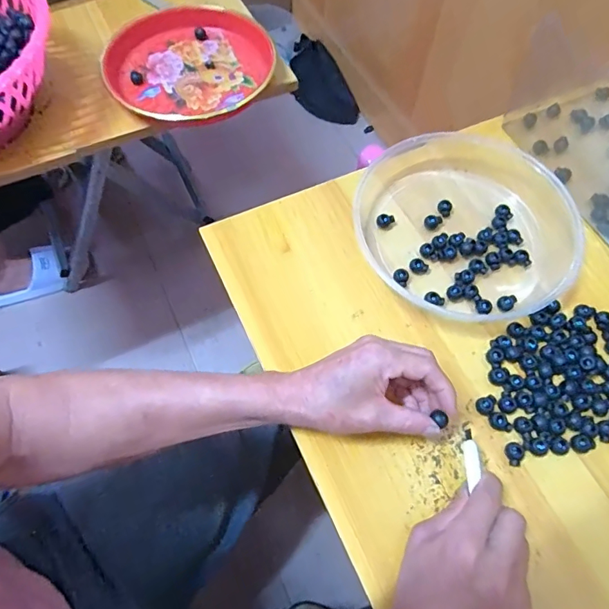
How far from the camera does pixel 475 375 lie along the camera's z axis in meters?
0.426

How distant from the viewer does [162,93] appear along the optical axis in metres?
0.582

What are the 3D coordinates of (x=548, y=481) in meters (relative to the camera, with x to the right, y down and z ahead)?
(0.209, 0.152, 0.385)

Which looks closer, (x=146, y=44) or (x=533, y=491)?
(x=533, y=491)

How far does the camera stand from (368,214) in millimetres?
502

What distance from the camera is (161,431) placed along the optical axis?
1.187 feet

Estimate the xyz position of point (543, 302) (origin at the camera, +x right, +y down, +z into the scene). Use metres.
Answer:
(0.229, -0.002, 0.431)

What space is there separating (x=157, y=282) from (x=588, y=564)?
92.7cm

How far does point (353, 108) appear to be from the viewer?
53.19 inches

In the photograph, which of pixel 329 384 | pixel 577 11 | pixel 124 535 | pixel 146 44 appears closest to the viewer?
pixel 329 384

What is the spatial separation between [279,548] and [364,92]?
1.200m

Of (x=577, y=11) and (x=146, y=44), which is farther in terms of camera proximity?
(x=577, y=11)

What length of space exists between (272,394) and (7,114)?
0.423m

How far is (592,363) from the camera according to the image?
16.31 inches

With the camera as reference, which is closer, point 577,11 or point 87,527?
point 87,527

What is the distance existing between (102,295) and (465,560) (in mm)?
957

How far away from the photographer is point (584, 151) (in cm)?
55.4

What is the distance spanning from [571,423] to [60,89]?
2.351 ft

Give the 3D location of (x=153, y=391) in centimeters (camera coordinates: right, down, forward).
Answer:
(-12.1, 7.0, 35.8)

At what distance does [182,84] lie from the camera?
1.954ft

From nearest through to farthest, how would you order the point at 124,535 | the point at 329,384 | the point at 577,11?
the point at 329,384 → the point at 124,535 → the point at 577,11

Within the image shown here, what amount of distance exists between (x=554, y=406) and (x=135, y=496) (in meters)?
0.433

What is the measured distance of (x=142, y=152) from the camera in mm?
1053
